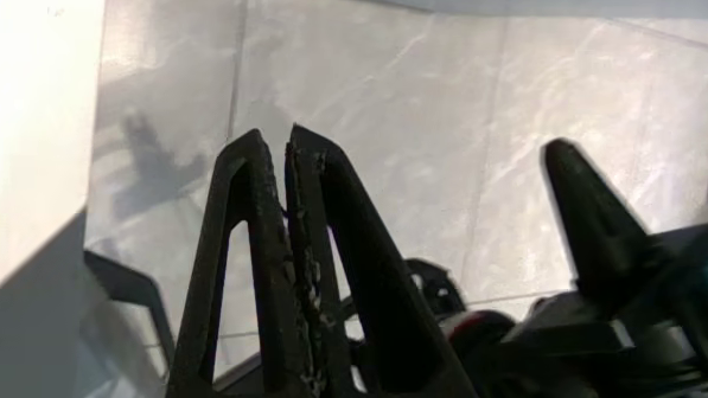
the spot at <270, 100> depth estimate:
120.3 cm
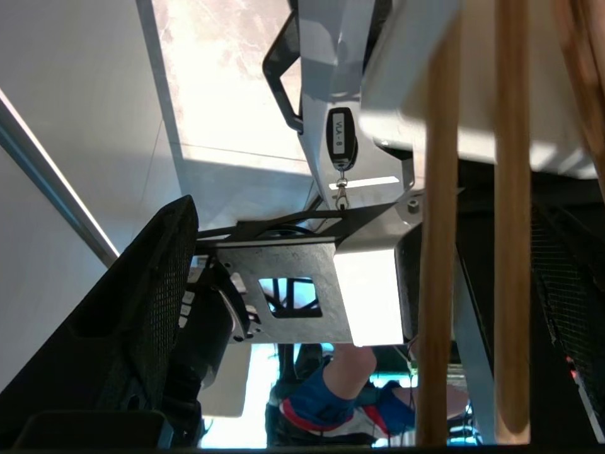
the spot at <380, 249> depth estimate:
32.6 cm
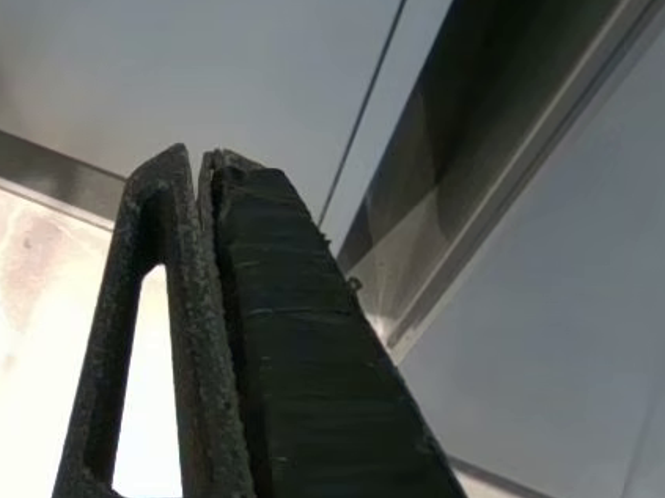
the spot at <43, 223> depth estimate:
82.0 cm
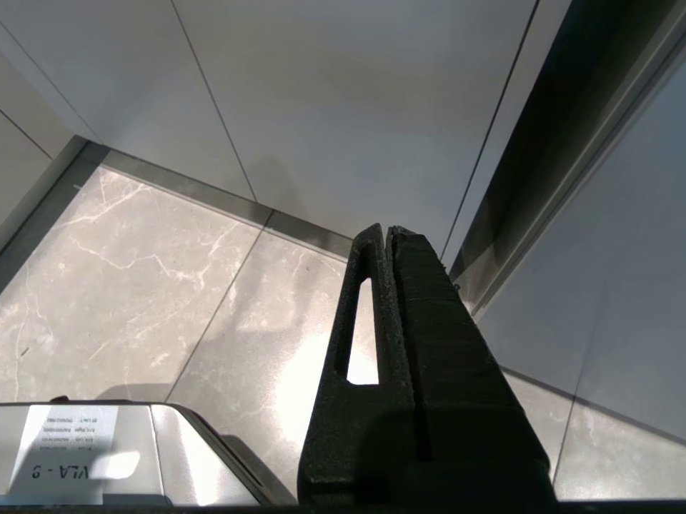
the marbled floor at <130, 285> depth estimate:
85.9 cm
